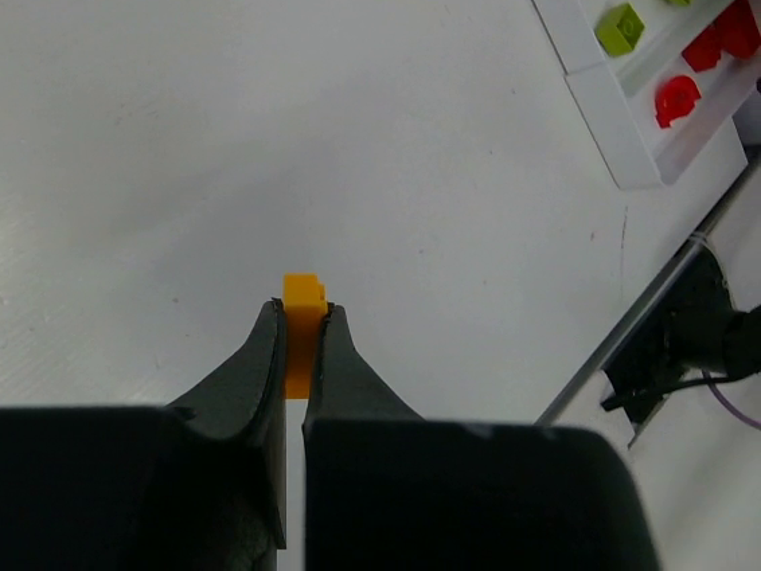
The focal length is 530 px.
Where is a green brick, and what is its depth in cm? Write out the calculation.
Position in the image: (619, 30)
Edge pixels: (608, 12), (632, 49)
Apparent size = √((632 − 608)² + (49 − 12)²) = 44 px
Actual size ≈ 4.0 cm
Depth = focal length × actual size ÷ apparent size = 530 × 4.0 ÷ 44 = 48.2 cm
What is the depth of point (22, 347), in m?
0.28
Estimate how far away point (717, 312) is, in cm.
49.0
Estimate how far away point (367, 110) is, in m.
0.38
